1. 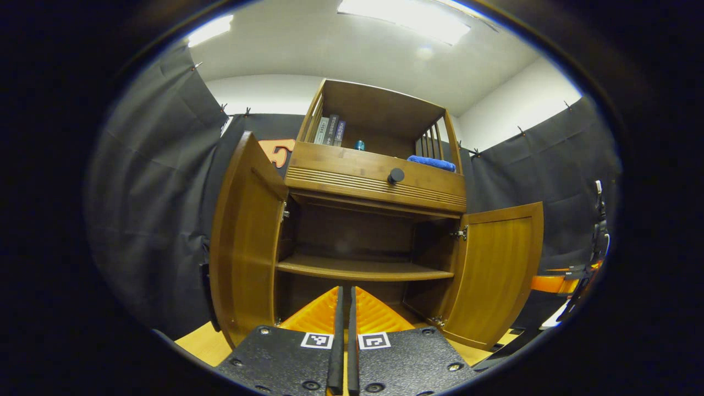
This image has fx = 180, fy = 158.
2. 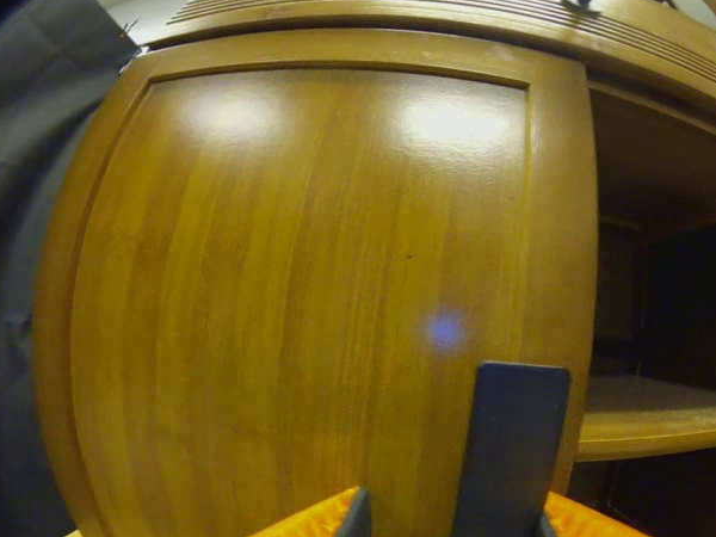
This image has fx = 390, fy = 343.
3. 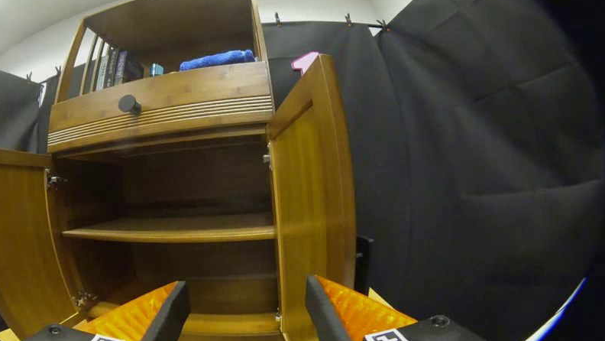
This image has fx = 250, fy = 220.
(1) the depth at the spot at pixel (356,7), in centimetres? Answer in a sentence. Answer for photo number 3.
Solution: The distance between the camera and the spot at pixel (356,7) comes out to 131.2 cm.
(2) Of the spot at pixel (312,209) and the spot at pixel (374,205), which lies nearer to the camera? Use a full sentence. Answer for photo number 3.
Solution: Between the spot at pixel (312,209) and the spot at pixel (374,205), the one that comes first in depth is the spot at pixel (312,209).
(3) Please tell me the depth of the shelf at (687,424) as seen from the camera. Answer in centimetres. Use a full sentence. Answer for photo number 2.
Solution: The distance between the lens and the shelf at (687,424) is 14.2 cm.
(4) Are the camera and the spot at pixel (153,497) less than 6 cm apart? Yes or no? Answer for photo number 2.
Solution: No
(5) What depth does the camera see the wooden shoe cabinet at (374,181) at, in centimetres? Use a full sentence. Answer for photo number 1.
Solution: Judging by eye, the wooden shoe cabinet at (374,181) is 45.4 cm from the camera.
